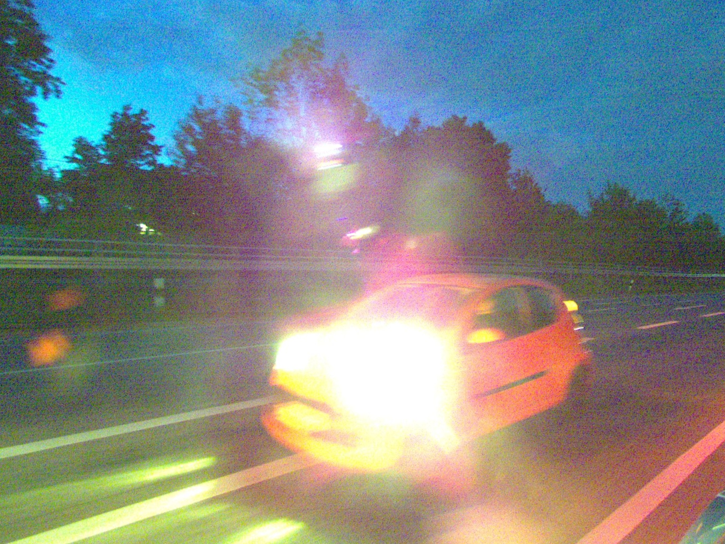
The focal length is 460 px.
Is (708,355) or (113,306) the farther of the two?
(113,306)

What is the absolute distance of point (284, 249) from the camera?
20303 mm

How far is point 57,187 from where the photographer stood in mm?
35138

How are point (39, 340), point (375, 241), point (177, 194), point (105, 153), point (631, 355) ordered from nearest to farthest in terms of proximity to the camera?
1. point (631, 355)
2. point (39, 340)
3. point (177, 194)
4. point (375, 241)
5. point (105, 153)

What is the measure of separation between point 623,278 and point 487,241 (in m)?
14.2

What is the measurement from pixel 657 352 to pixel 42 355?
436 inches

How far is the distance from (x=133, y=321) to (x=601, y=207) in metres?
44.8

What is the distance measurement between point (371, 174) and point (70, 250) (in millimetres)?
13881

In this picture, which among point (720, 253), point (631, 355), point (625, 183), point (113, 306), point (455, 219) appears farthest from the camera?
point (720, 253)

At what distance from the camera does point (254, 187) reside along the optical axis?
64.6 ft

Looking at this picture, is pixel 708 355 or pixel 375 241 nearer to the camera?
pixel 708 355

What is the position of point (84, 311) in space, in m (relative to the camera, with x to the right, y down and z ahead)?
(-6.80, 0.94, 11.33)

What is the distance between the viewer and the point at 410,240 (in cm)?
2537

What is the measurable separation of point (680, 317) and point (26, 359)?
18121mm

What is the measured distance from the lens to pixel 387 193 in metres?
23.5

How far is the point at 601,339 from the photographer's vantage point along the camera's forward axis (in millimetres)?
10359

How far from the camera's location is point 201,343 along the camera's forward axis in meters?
9.32

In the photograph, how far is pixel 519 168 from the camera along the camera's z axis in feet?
122

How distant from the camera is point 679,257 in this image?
5610cm

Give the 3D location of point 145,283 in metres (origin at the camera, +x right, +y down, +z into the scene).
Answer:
(-6.24, 0.31, 13.32)

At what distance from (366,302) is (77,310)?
961 cm

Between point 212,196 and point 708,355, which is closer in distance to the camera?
point 708,355

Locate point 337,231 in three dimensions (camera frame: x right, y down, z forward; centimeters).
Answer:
(-121, -189, 2245)
